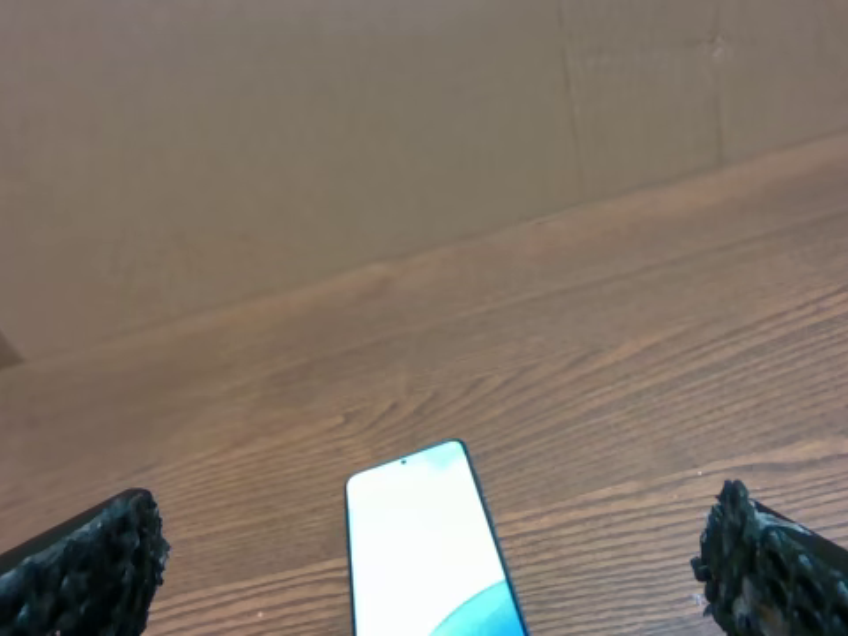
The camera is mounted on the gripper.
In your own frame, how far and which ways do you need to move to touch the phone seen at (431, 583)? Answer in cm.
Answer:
Move the gripper 0 cm left, 16 cm down and 11 cm forward.
